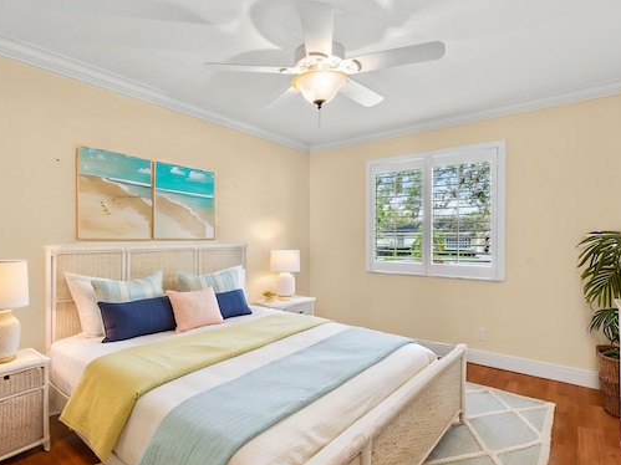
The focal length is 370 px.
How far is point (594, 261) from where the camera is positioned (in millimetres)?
3284

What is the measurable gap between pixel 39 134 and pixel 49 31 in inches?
27.5

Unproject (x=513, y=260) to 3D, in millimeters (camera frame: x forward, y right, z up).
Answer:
(3759, 1958, -279)

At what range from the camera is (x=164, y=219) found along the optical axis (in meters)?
3.32

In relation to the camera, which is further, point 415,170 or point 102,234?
point 415,170

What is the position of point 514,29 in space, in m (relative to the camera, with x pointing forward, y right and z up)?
(2.45, 1.26, 1.26)

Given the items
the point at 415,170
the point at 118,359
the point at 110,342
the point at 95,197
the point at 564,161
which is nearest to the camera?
the point at 118,359

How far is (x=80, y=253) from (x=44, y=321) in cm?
55

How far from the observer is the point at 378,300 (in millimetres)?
4571

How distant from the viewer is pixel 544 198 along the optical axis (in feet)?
11.9

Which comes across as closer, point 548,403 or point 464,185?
point 548,403

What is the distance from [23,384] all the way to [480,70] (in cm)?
384

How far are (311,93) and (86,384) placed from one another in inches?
82.5

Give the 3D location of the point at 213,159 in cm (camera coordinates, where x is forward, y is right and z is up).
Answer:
(382, -104, 77)

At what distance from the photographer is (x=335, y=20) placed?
2241mm

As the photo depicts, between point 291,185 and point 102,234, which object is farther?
point 291,185

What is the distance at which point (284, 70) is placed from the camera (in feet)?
6.84

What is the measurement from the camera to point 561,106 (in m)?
3.56

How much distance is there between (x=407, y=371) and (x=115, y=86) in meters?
3.08

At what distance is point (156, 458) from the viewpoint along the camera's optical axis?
1418mm

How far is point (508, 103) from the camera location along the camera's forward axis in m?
3.73

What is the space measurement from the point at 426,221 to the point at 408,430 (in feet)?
9.05

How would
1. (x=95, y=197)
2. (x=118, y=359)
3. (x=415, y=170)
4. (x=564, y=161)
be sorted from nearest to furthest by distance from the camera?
(x=118, y=359)
(x=95, y=197)
(x=564, y=161)
(x=415, y=170)
